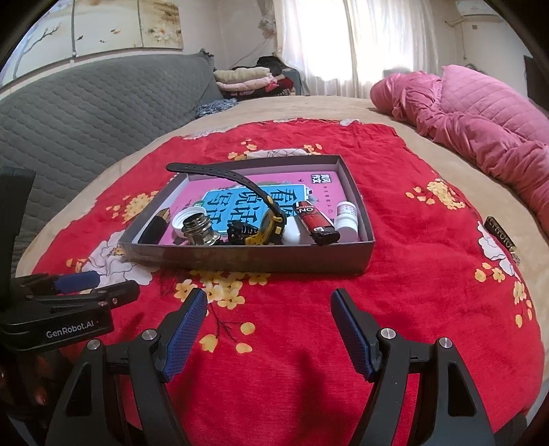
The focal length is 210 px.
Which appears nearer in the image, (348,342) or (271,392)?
(348,342)

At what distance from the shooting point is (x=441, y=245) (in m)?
0.204

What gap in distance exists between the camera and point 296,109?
944 millimetres

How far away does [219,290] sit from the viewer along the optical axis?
0.207 metres

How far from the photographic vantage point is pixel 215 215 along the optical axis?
0.293m

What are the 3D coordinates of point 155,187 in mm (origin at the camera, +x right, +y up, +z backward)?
(-245, 102, -397)

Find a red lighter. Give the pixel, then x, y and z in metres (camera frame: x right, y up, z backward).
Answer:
[316, 223], at (0.042, 0.011, -0.191)

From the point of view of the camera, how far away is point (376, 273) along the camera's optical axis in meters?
0.190

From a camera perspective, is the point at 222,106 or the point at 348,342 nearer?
the point at 348,342

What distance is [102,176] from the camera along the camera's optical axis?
0.592 meters

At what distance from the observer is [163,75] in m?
0.904

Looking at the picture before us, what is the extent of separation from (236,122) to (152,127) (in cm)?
50.3

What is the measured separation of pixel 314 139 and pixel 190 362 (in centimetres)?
53.9

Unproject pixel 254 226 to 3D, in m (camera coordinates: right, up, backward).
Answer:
(-0.019, 0.010, -0.244)

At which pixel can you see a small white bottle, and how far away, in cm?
[347,221], 20.7 cm

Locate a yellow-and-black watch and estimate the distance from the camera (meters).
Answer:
[271,223], 0.207 meters

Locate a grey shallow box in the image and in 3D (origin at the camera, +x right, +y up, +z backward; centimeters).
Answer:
(247, 256), at (-2.2, -2.0, -20.2)

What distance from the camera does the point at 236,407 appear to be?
0.113 metres

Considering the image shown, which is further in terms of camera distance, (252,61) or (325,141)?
(252,61)

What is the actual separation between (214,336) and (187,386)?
0.172 feet

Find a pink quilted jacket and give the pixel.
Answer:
(480, 113)

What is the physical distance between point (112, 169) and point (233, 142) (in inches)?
20.54
